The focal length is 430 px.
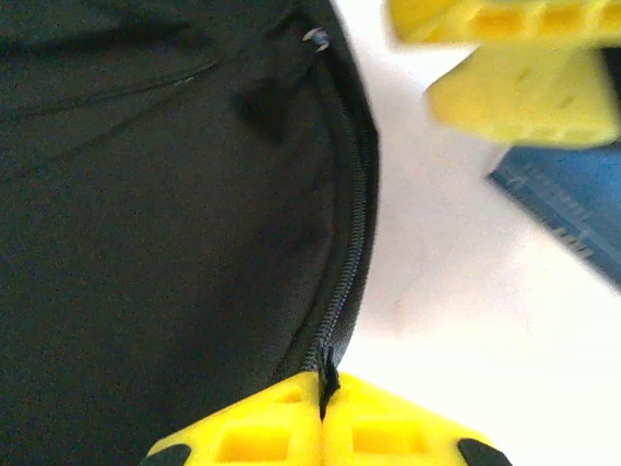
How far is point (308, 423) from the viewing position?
69 millimetres

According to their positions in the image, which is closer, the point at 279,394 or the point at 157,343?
the point at 279,394

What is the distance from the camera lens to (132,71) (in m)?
0.21

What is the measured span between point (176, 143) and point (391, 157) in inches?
4.68

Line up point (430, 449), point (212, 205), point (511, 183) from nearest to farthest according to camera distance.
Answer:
point (430, 449)
point (212, 205)
point (511, 183)

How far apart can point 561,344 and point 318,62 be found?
0.21 meters

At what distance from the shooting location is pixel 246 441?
2.85 inches

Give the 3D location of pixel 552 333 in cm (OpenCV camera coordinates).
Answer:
(13.9, 5.8, 24.2)

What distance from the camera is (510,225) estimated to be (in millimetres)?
255

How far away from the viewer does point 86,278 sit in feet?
0.60

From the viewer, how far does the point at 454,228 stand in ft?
0.81

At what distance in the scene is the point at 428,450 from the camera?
6.2 cm

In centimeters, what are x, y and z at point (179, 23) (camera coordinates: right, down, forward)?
(-6.7, -10.8, 22.0)

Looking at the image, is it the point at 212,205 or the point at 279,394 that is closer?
the point at 279,394

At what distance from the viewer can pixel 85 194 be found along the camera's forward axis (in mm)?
193

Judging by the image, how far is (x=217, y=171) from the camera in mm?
208

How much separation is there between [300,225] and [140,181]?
77 millimetres

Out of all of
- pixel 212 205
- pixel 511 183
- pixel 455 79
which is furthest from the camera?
pixel 511 183

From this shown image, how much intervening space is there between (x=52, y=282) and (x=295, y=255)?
0.10m

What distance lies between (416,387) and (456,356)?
29 millimetres

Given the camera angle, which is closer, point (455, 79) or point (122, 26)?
point (455, 79)

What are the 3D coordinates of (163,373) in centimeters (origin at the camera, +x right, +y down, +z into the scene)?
(-6.2, 5.9, 18.0)

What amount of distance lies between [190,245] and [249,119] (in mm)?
72
